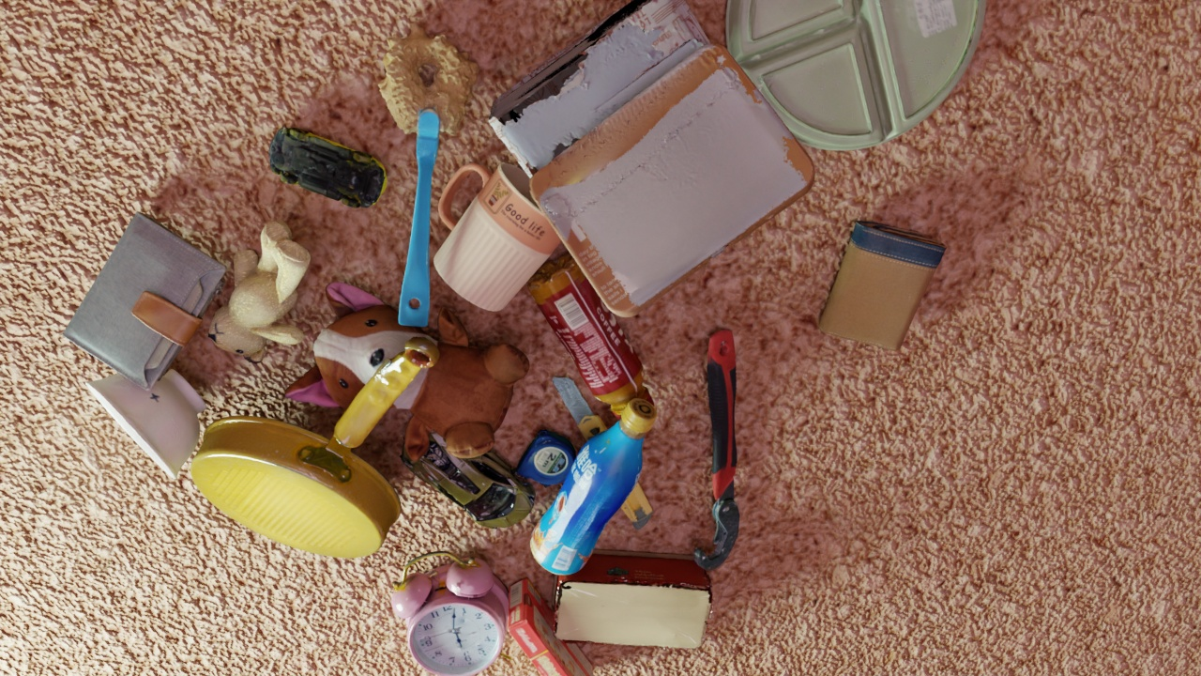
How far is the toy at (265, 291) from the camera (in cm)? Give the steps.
Edges: (287, 226), (243, 357)
Actual size: about 12.3 cm
Size in the image = sqrt((287 - 243)^2 + (357 - 226)^2) = 138 px
Focal length: about 860 px
Distance = focal length * actual size / size in the image = 860 * 12.3 / 138 = 76.7 cm
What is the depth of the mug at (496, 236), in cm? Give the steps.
Edges: (499, 163), (499, 310)
Actual size: about 13.1 cm
Size in the image = 310 - 163 = 147 px
Distance = focal length * actual size / size in the image = 860 * 13.1 / 147 = 76.6 cm
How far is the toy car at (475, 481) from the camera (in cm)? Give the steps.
Edges: (429, 439), (528, 514)
Actual size: about 12.8 cm
Size in the image = sqrt((528 - 429)^2 + (514 - 439)^2) = 124 px
Distance = focal length * actual size / size in the image = 860 * 12.8 / 124 = 88.8 cm
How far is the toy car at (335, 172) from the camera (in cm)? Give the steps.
Edges: (269, 145), (384, 189)
Actual size: about 10.8 cm
Size in the image = sqrt((384 - 269)^2 + (189 - 145)^2) = 123 px
Distance = focal length * actual size / size in the image = 860 * 10.8 / 123 = 75.5 cm
